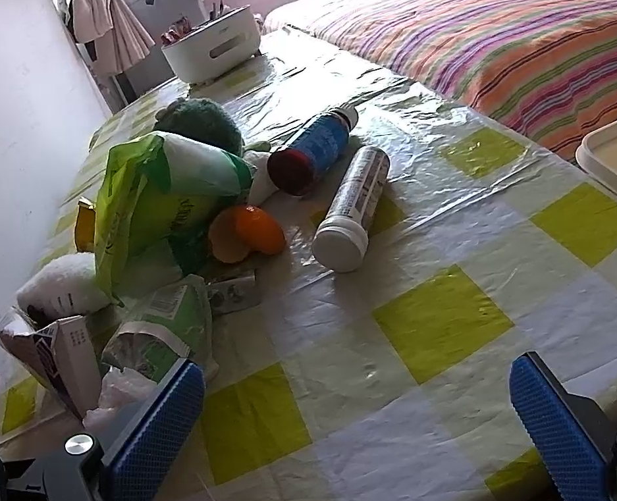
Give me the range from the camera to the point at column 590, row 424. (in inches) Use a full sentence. From where the picture was taken, the point at column 590, row 424 is about 2.7 inches away.
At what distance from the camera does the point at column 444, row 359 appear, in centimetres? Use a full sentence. The range from the camera to the point at column 444, row 359 is 18.2 centimetres.
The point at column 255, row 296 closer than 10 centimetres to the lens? nope
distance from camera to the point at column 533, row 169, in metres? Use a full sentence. The camera sees the point at column 533, row 169 at a depth of 0.253 metres.
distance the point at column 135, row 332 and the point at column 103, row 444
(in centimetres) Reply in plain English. Straight-line distance, the point at column 135, row 332 to the point at column 103, row 444: 13.1 centimetres.
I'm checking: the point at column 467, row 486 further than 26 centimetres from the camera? nope
